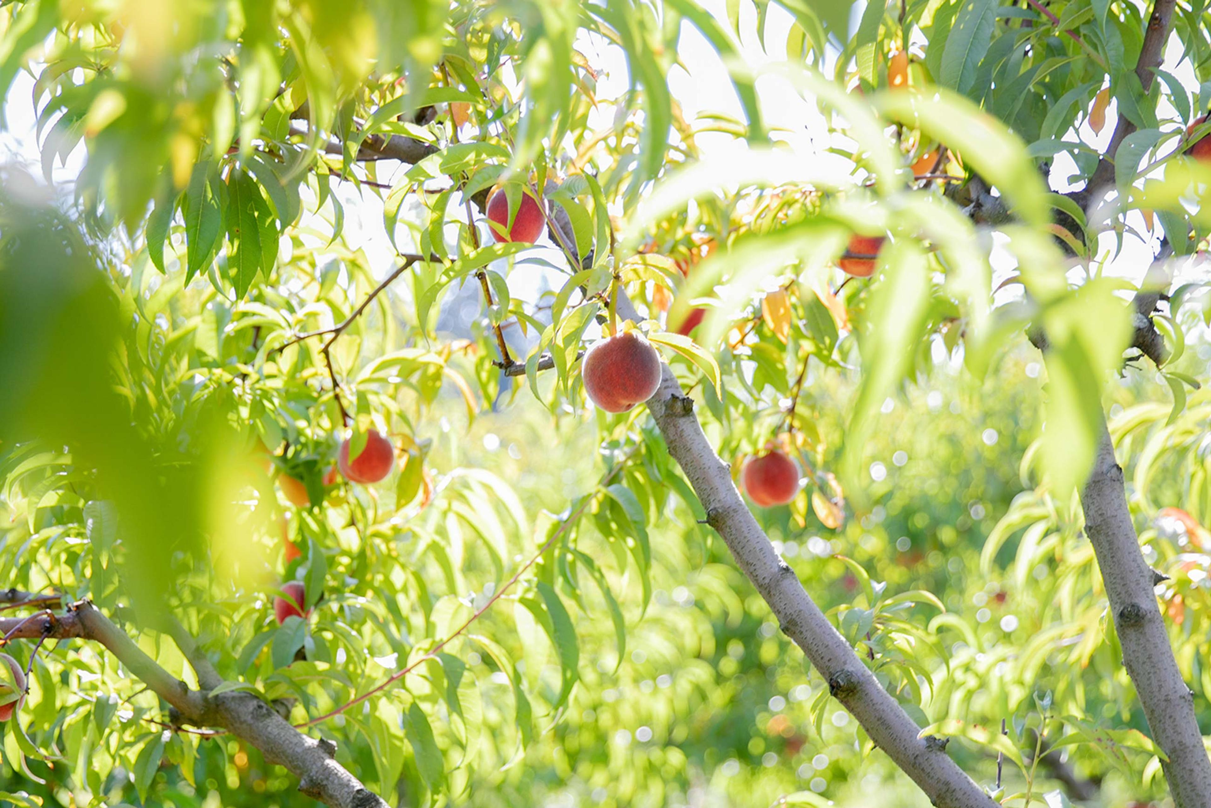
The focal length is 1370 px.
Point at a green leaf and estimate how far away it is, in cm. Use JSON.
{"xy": [888, 342], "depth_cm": 60.9}
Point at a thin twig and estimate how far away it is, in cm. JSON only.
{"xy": [484, 606], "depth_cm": 135.1}
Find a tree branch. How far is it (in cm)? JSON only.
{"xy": [360, 306], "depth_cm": 133.2}
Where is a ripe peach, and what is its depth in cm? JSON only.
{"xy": [620, 371], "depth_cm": 112.9}
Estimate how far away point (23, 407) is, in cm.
57.3
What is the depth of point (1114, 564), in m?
1.238
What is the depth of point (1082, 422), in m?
0.595
